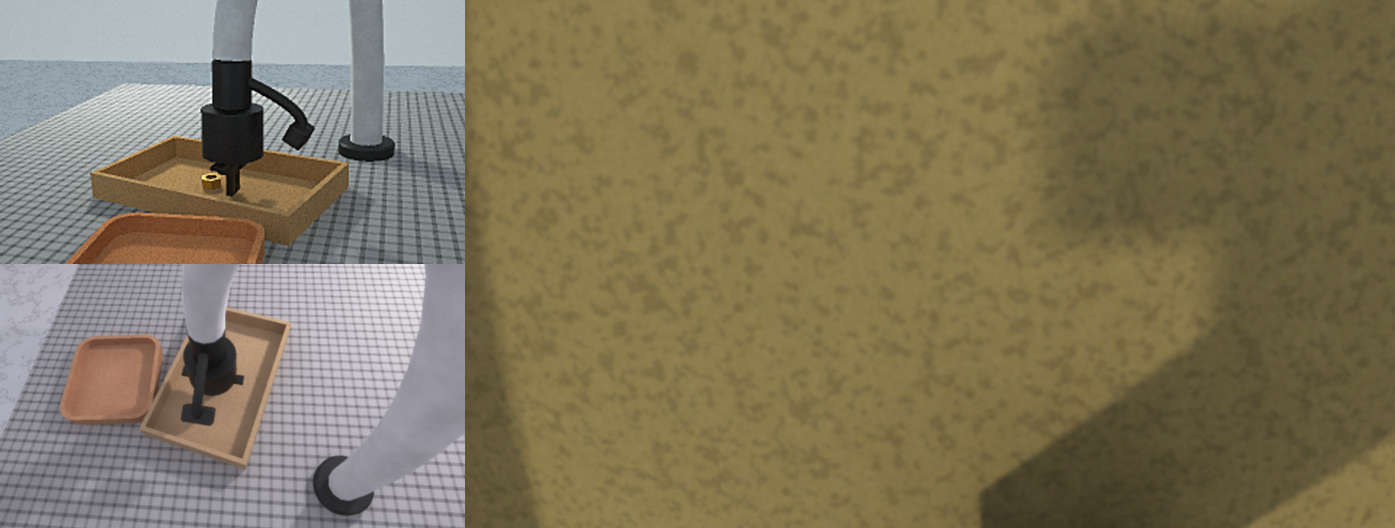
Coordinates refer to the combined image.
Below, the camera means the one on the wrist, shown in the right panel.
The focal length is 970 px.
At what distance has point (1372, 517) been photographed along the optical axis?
10.6 cm

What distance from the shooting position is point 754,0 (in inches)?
3.24

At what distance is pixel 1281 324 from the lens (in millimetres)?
93

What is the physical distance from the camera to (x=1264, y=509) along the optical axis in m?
0.11

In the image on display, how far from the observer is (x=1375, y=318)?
92 millimetres
